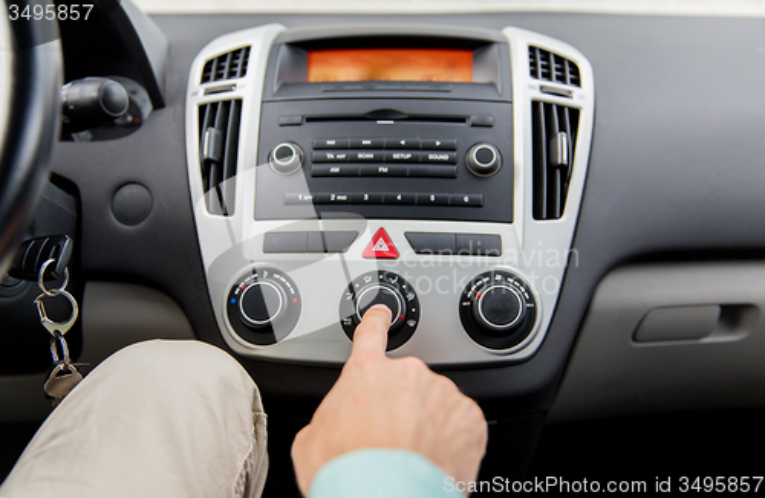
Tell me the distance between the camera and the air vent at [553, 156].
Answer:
40.8 centimeters
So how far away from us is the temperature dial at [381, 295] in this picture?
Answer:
37.5 centimeters
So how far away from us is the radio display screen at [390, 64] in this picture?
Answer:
44.7 centimeters
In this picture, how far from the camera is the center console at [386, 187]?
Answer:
40.0 centimeters
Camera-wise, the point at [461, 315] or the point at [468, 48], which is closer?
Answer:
the point at [461, 315]
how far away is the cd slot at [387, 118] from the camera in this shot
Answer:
41.3 centimeters
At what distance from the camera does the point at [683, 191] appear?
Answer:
41.3 centimeters
